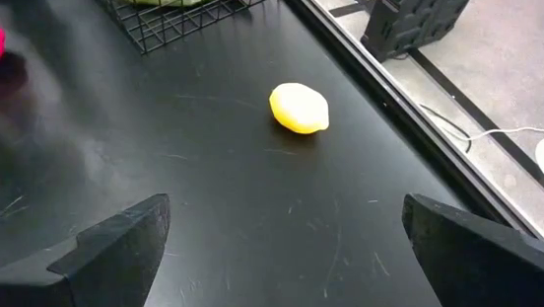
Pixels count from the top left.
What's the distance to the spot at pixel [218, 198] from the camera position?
Around 12.7 inches
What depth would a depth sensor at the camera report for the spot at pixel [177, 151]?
Around 13.6 inches
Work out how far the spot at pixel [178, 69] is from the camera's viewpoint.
Around 16.1 inches
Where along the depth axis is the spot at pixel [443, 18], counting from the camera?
Around 63.3 inches
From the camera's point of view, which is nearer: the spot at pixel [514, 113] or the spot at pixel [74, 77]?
The spot at pixel [74, 77]
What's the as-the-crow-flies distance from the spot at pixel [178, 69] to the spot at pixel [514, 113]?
Around 67.7 inches
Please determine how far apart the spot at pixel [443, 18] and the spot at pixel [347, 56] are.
Around 58.8 inches
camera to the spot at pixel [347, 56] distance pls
Around 17.1 inches
